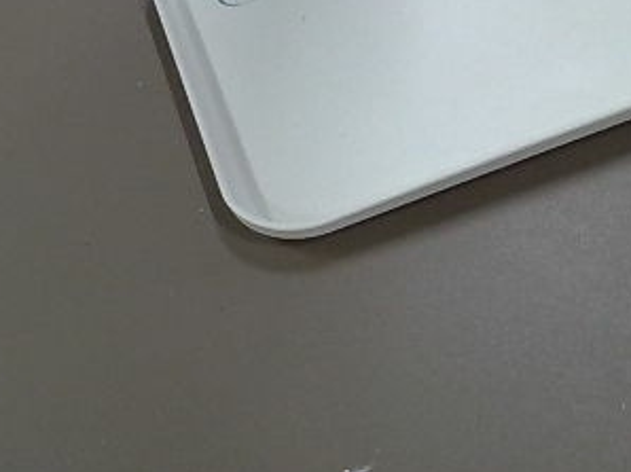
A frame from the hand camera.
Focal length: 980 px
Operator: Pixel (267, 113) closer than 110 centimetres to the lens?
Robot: yes
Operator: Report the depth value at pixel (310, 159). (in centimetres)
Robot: That's 40.8 centimetres.
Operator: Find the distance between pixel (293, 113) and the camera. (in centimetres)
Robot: Around 42.7 centimetres.
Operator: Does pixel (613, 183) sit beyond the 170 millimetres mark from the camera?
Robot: yes
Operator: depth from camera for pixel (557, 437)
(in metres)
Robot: It's 0.316 metres away.
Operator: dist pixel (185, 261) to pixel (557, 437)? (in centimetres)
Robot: About 15.7 centimetres apart.
